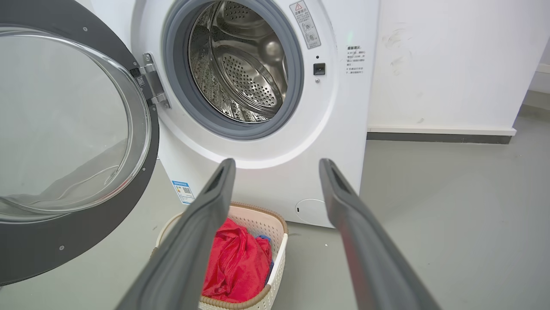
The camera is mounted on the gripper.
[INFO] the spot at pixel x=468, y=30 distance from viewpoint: 72.9 cm.
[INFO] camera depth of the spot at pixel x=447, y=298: 46.3 cm.
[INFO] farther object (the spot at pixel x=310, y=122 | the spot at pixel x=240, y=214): The spot at pixel x=240, y=214.
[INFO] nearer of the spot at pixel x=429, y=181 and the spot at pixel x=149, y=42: The spot at pixel x=149, y=42.
